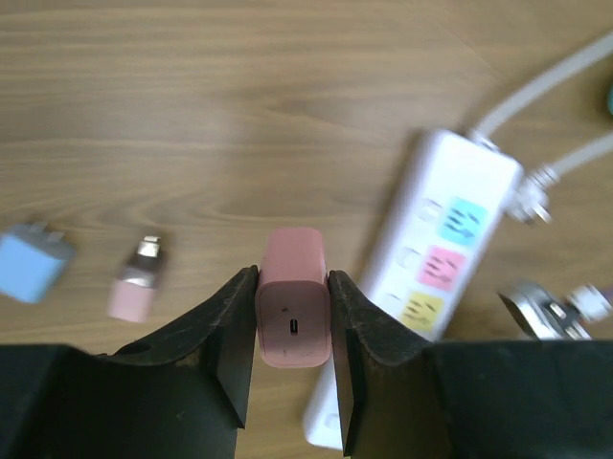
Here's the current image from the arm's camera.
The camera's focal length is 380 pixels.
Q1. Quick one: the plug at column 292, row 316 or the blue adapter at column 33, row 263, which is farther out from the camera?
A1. the blue adapter

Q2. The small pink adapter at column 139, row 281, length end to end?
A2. 6.5 centimetres

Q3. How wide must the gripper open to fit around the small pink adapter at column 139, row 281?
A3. 2.7 centimetres

